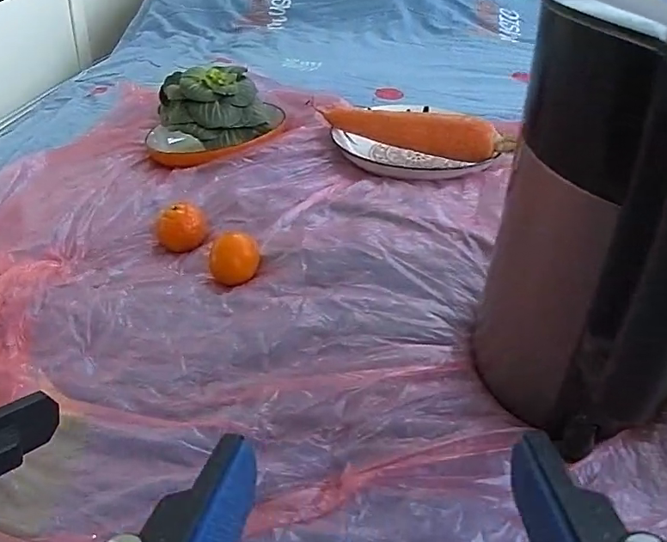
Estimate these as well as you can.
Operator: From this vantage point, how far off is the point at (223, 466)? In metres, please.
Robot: 0.104 metres
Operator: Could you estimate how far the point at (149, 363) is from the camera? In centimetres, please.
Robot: 33.8 centimetres
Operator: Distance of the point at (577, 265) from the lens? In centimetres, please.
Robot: 22.8 centimetres
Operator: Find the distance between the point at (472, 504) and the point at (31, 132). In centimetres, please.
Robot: 80.8 centimetres
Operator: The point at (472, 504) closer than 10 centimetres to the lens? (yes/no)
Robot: no
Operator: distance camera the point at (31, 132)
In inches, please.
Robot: 28.5 inches
